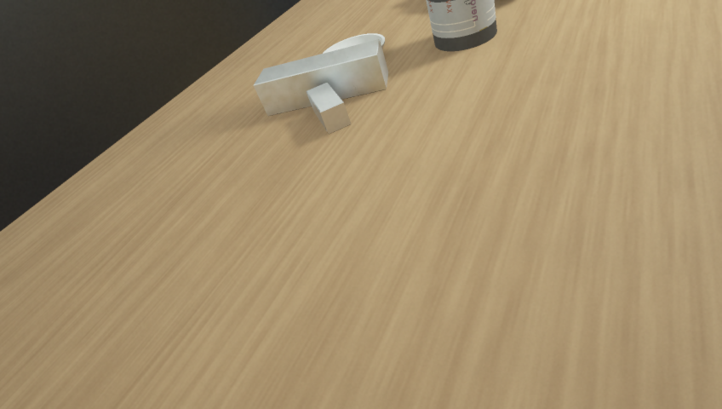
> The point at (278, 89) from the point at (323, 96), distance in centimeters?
6.7 centimeters.
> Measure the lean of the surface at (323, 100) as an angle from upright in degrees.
90 deg.
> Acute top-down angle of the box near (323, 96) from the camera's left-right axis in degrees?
71 deg.
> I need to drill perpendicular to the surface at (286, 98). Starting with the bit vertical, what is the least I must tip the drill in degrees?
90 deg.
